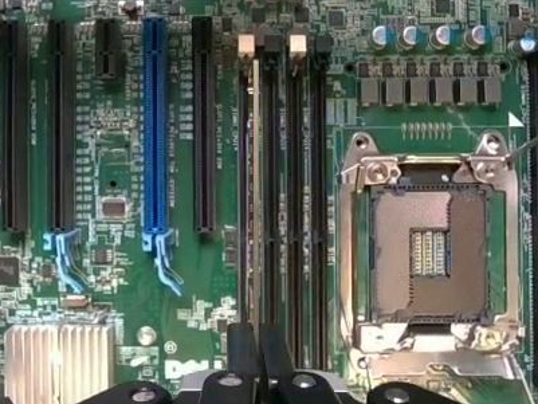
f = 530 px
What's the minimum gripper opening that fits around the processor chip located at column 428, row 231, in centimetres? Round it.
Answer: roughly 5 centimetres
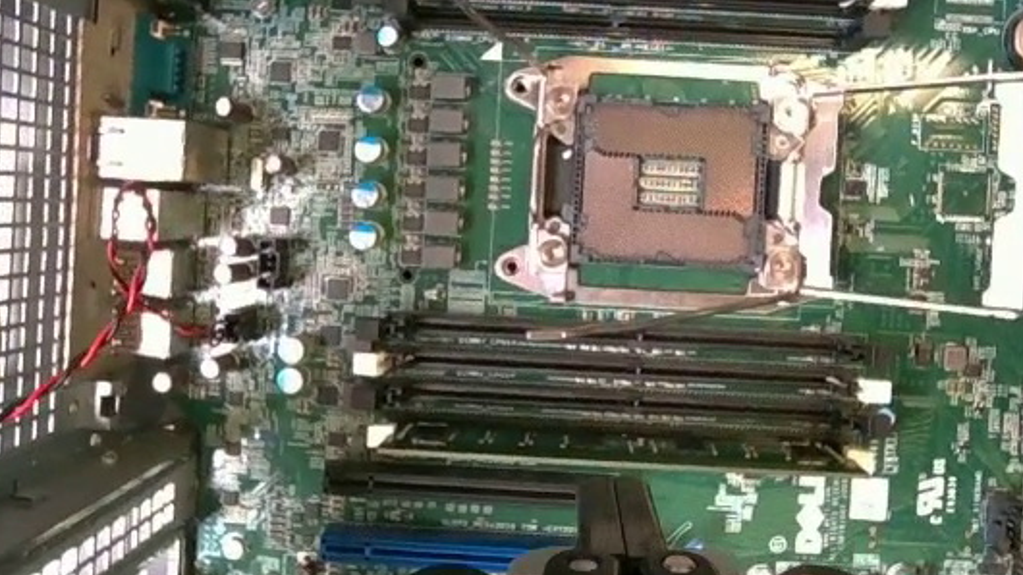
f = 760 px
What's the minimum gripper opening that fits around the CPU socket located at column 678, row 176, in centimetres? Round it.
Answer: roughly 9 centimetres
